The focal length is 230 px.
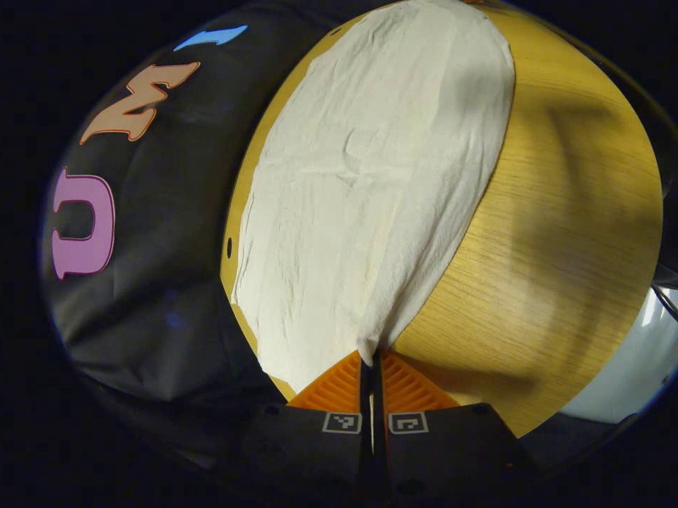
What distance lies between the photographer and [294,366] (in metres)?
0.22

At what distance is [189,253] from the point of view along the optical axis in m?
0.54

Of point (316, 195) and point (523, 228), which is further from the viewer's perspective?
point (316, 195)

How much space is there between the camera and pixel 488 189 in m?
0.09

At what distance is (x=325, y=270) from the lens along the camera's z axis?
0.593 ft

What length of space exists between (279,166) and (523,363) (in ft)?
1.10

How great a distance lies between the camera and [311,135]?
0.724 ft

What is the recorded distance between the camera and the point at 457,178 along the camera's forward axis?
97 millimetres

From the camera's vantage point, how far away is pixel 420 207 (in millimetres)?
112

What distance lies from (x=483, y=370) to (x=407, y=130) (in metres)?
0.17

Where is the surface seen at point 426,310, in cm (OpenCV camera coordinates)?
(4.8, 3.7, 11.7)

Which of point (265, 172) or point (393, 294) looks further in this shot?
point (265, 172)

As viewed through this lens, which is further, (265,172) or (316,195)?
(265,172)

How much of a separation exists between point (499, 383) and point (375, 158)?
7.01 inches

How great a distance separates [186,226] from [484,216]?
0.65m

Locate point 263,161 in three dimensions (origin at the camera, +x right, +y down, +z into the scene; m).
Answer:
(-0.138, -0.181, 0.349)

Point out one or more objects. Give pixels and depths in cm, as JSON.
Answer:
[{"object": "trousers", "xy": [369, 183], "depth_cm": 14.8}]

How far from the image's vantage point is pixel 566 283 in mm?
58
